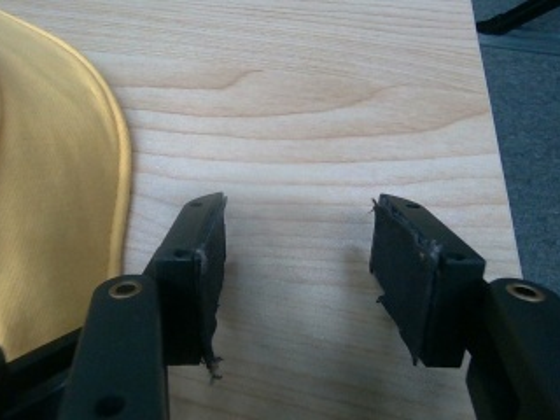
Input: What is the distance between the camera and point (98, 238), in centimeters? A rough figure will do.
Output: ~11 cm
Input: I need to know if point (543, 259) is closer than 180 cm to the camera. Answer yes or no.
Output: yes
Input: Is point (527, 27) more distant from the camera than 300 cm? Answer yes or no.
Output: no
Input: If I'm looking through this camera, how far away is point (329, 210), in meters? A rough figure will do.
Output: ~0.12 m
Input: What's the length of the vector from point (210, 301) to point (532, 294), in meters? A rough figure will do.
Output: ~0.06 m
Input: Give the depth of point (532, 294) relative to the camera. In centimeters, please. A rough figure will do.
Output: ~7 cm
